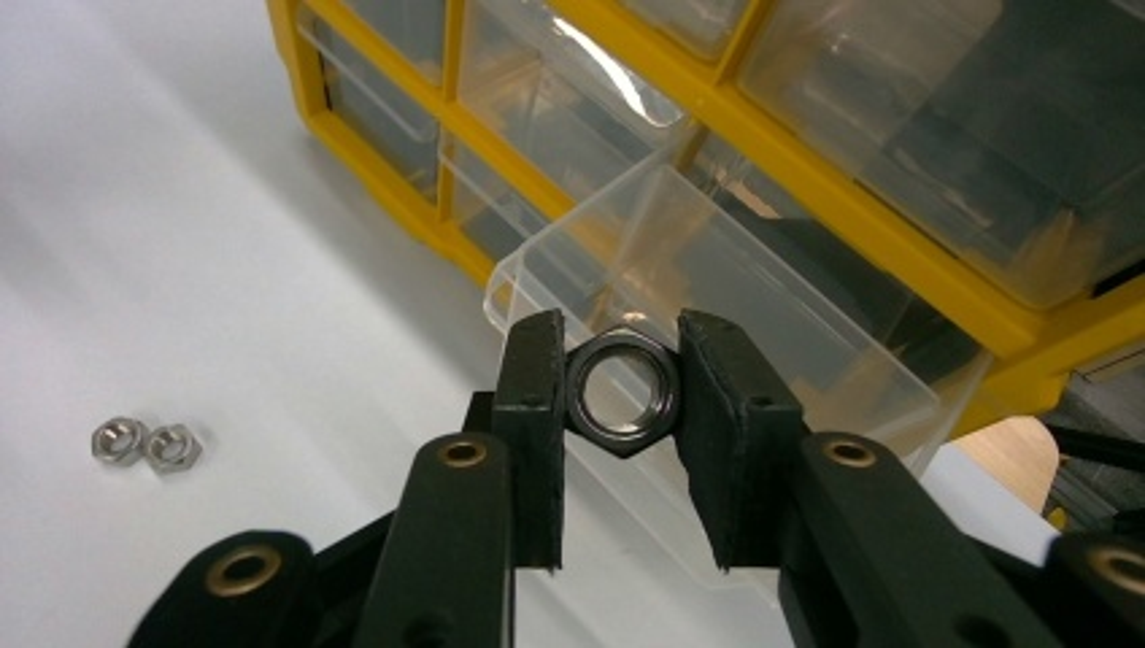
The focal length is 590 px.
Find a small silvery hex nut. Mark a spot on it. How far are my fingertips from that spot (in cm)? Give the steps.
Where the fingertips would meet: at (617, 357), depth ≈ 11.2 cm
Small silvery hex nut: at (120, 436), depth ≈ 29.2 cm
Ahead = object depth − fingertip depth = 29.2 − 11.2 = 18.0 cm
Right of the fingertips ≈ -23.5 cm
Down from the fingertips ≈ 5.0 cm
Total distance = √(ahead² + right² + down²) = √(18.0² + (-23.5)² + 5.0²) = 30.0 cm
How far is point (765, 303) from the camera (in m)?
0.218
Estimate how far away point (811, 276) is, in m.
0.218
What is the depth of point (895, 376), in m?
0.180
